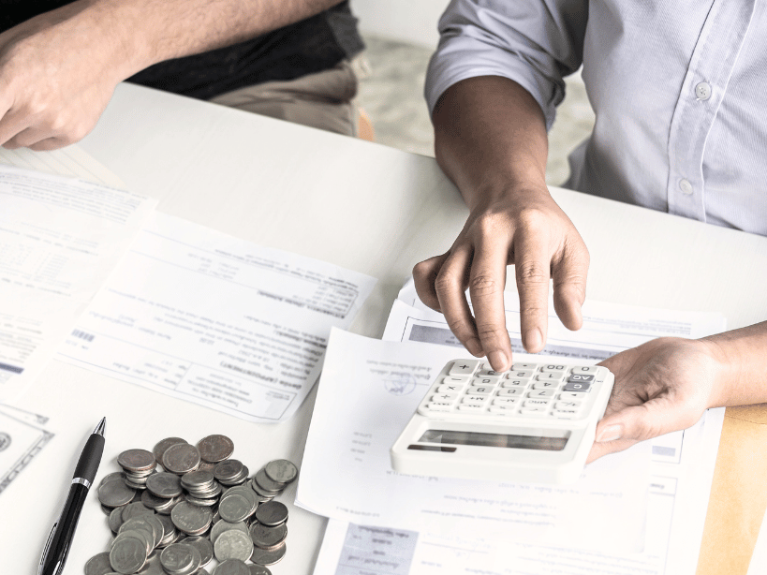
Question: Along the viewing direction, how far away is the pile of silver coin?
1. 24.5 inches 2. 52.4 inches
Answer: 1. 24.5 inches

